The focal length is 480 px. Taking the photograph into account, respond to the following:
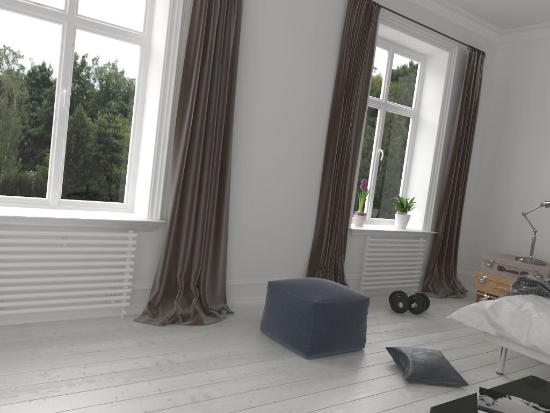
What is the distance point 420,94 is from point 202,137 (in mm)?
3069

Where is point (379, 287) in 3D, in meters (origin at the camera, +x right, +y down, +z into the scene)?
(1.04, 0.80, 4.74)

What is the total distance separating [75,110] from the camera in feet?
10.8

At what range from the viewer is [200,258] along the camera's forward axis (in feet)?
11.2

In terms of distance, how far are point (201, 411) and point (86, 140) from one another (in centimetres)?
210

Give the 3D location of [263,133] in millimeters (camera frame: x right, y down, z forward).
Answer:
(-92, -587, 3815)

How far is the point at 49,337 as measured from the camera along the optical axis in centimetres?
278

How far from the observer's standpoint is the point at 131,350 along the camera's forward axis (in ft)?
9.00

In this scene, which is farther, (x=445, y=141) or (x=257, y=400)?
(x=445, y=141)

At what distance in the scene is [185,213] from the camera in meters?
3.38

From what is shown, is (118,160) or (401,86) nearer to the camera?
(118,160)

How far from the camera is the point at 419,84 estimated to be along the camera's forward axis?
17.5 feet

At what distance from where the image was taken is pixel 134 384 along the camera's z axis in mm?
2347

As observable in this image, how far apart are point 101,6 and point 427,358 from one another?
317 centimetres

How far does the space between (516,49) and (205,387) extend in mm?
5034

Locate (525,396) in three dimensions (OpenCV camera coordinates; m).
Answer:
(1.06, 0.81, 2.02)

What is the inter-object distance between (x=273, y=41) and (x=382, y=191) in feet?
7.34

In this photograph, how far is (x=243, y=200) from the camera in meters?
3.79

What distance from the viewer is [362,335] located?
315 cm

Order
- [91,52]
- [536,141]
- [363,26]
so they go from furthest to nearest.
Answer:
[536,141], [363,26], [91,52]

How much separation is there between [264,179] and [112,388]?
6.75 feet

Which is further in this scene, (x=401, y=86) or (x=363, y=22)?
(x=401, y=86)

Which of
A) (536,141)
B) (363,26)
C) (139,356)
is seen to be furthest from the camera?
(536,141)
